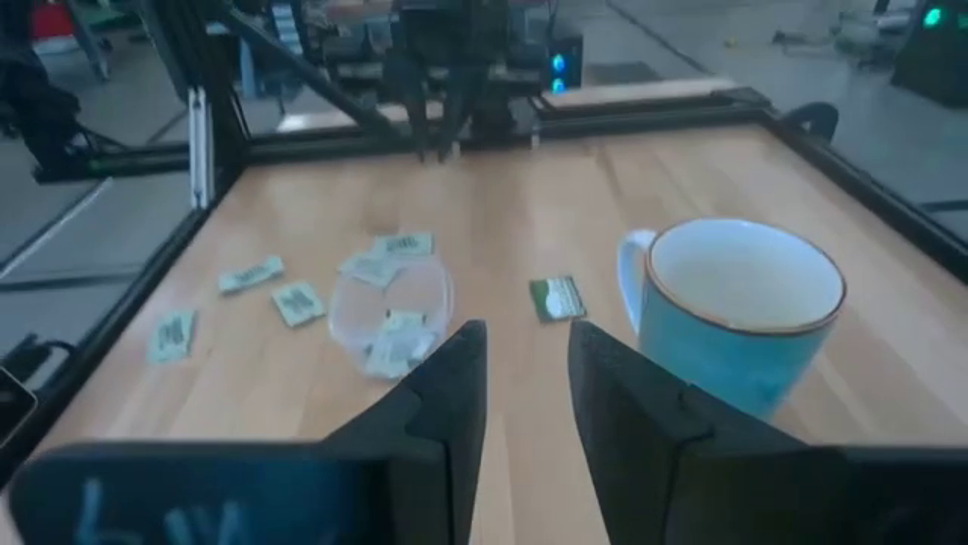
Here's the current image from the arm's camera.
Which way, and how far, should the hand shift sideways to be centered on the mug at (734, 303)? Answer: 4 inches right
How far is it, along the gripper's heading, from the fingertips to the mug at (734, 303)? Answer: ~5 inches
